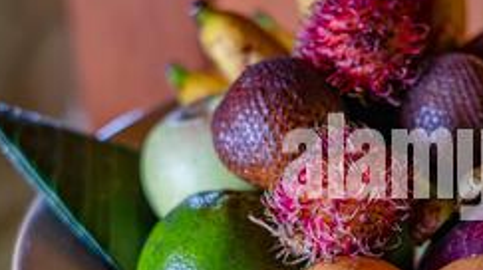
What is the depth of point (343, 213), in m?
0.542
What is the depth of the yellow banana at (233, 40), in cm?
70.4
